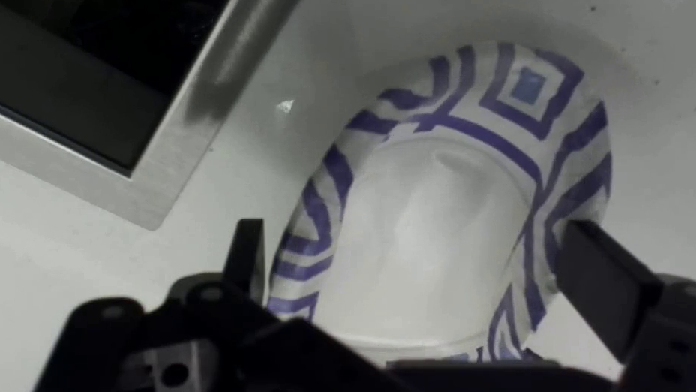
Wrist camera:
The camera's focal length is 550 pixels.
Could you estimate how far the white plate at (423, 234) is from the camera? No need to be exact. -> 208mm.
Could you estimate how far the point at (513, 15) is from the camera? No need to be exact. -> 179mm.
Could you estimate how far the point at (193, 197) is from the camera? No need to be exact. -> 202mm.
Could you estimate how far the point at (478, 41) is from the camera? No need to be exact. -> 182mm.
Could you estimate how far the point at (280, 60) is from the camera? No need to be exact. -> 180mm.
